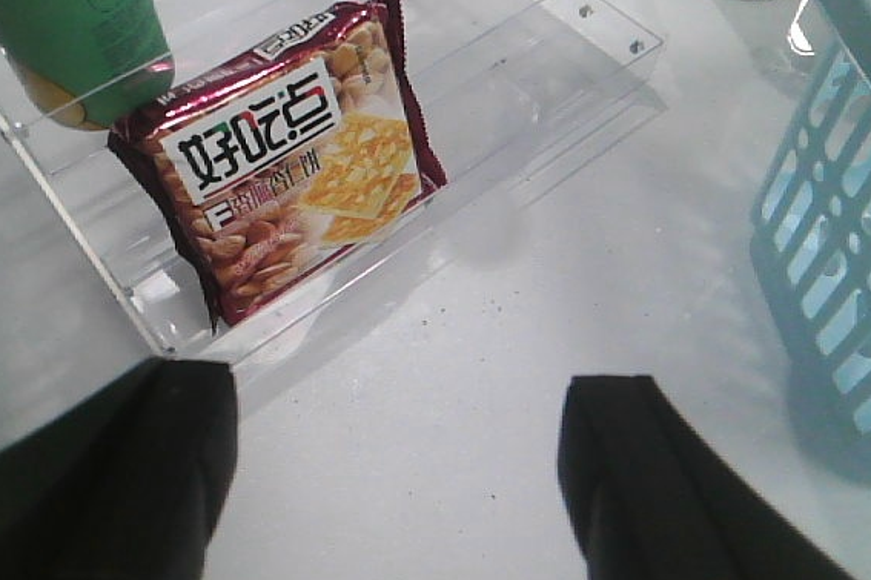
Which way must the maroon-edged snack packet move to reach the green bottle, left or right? left
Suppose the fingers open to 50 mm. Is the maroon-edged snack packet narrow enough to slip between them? No.
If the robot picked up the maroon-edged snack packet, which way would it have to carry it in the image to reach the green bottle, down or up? up
